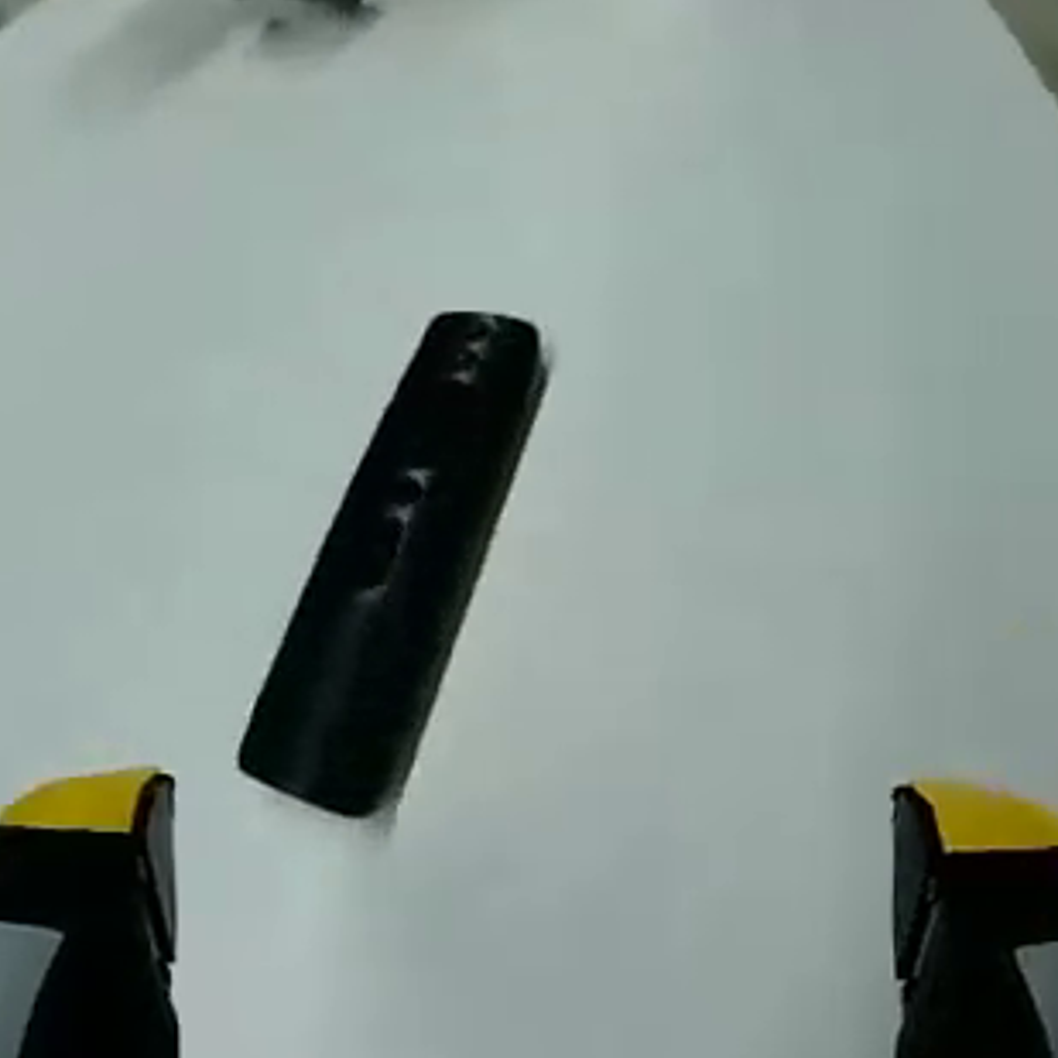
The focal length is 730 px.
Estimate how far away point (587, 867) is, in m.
0.147
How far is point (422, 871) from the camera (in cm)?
14.9
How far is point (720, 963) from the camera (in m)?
0.130
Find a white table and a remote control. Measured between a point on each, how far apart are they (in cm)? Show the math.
White table: at (782, 231), depth ≈ 25.9 cm
Remote control: at (398, 559), depth ≈ 18.0 cm
Offset in the image plane ≈ 16.8 cm
Depth offset = 25.9 - 18.0 = 7.9 cm
Distance = √(offset in the image plane² + depth offset²) = √(16.8² + 7.9²) = 18.6 cm
